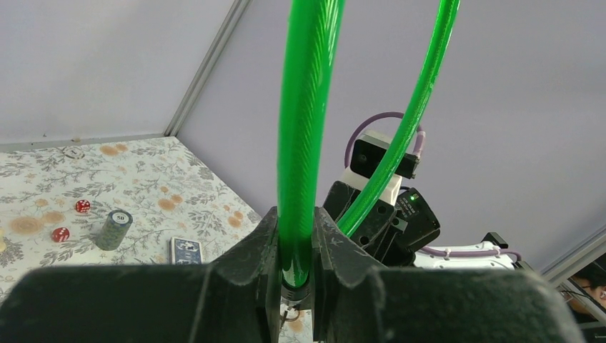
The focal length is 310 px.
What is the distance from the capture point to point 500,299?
0.032 meters

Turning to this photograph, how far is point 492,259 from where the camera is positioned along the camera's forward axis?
17.80 inches

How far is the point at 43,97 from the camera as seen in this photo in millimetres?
602

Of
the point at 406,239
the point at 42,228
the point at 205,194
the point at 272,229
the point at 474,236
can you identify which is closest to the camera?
the point at 272,229

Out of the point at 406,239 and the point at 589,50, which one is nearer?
the point at 406,239

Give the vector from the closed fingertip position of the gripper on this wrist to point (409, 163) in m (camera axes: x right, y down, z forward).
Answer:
(0.100, -0.029, 0.136)

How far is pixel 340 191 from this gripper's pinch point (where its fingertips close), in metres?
0.138

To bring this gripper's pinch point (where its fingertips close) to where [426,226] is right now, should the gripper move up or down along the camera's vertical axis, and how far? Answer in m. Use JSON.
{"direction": "down", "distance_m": 0.038}

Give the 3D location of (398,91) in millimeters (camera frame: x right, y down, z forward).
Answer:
(231, -205, 752)

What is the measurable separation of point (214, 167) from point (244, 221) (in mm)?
233

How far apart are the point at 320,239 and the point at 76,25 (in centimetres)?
69.2

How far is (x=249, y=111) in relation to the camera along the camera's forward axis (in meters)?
0.906

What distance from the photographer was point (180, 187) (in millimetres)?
806

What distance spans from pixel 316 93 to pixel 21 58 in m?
0.691

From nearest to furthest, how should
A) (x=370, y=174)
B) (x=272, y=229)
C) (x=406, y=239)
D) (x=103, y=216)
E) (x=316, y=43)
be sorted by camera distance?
(x=316, y=43), (x=272, y=229), (x=370, y=174), (x=406, y=239), (x=103, y=216)

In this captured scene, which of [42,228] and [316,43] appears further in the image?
[42,228]

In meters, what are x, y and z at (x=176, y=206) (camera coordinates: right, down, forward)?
(-0.310, 0.077, 0.739)

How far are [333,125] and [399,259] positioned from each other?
0.529m

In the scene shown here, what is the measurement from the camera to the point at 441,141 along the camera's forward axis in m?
0.731

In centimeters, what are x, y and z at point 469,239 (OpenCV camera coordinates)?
(40.5, 16.0, 75.0)

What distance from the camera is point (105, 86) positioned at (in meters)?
0.695

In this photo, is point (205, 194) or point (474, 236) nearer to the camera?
point (474, 236)

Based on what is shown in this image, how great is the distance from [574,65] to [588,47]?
3.7cm

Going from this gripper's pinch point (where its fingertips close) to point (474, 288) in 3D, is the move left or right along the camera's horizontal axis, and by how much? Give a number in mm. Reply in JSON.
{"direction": "right", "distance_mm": 20}

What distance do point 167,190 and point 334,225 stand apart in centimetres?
74.3

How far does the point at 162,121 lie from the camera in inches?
37.32

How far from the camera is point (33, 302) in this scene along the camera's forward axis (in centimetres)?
3.1
